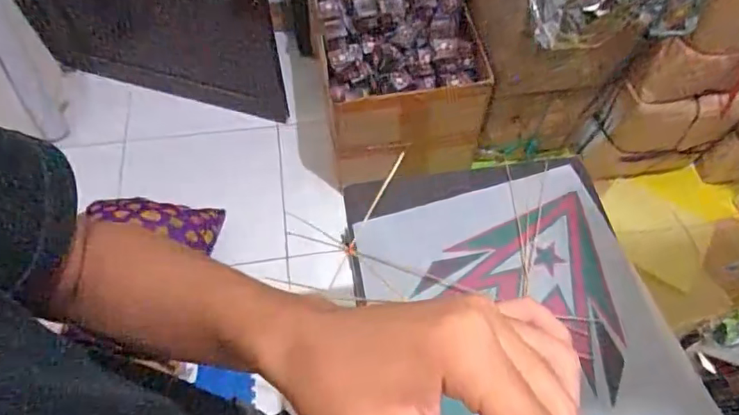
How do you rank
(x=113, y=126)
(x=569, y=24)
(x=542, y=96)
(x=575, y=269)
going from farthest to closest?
(x=113, y=126) → (x=542, y=96) → (x=569, y=24) → (x=575, y=269)

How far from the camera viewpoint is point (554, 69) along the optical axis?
4.303 ft

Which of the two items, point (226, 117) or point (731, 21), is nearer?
point (731, 21)

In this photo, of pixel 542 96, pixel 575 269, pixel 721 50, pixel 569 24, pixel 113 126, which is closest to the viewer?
pixel 575 269

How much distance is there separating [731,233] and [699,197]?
0.15m

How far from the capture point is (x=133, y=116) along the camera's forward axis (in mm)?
1830

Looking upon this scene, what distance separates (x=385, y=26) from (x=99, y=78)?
3.671 feet

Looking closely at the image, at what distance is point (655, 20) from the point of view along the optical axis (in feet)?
3.37

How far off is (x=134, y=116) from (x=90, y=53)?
0.26 metres

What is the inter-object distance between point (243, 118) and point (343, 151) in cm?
41.4

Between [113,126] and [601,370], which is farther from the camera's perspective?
[113,126]

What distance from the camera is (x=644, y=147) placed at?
4.927 ft

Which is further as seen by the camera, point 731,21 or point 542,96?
point 542,96

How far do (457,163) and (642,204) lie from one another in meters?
0.65

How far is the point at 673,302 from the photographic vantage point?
1.42 metres

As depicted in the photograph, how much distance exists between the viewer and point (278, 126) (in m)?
1.78

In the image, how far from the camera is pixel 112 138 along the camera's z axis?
5.823 ft

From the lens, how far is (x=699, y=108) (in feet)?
4.53

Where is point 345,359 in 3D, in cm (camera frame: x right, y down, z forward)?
(-0.9, 6.0, 20.2)

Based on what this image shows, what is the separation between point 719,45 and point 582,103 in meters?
0.36

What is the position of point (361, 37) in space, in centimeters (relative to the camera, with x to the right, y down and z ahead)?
(-2.0, -48.4, 143.0)

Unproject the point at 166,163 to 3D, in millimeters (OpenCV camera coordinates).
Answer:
(-712, -157, 1822)

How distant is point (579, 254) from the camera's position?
0.72 m
